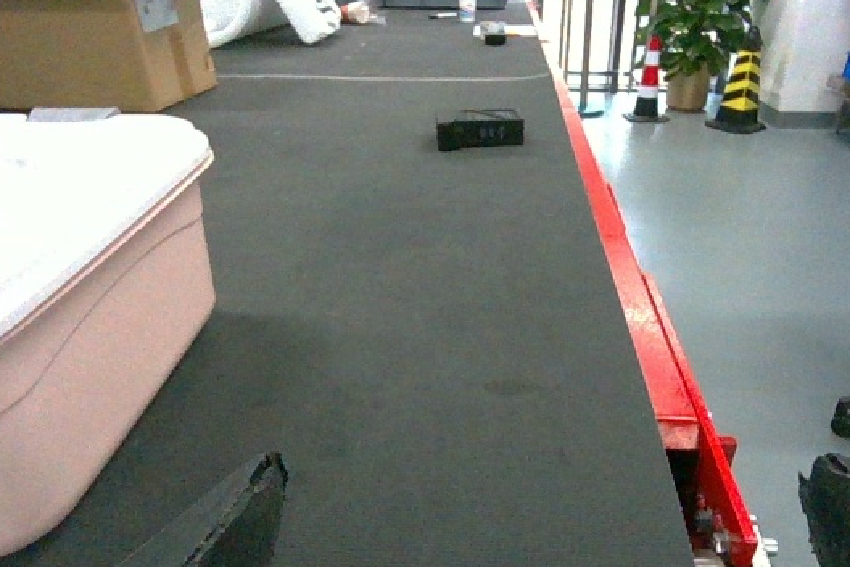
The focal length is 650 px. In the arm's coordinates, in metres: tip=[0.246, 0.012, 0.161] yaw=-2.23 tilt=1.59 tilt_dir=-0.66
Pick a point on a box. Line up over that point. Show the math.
Box: pixel (68, 377)
Where the gripper would land: below the image
Gap right in the image: about -0.228 m
Gap up in the image: about 0.201 m
Image right, in the arm's axes = (cos(yaw), sin(yaw)) = (cos(-2.23), sin(-2.23)) = (-0.612, -0.790)
Image up, in the arm's axes = (-sin(yaw), cos(yaw)) = (0.790, -0.612)
Move = gap right * image right + gap up * image up = -0.228 * (-0.612, -0.790) + 0.201 * (0.790, -0.612) = (0.298, 0.057) m
Goal = tip + move = (0.246, 0.012) + (0.298, 0.057) = (0.544, 0.069) m
Length of the move = sqrt(0.298^2 + 0.057^2) = 0.303 m
Already lined up (within 0.02 m)? 0.303 >= 0.02, so no
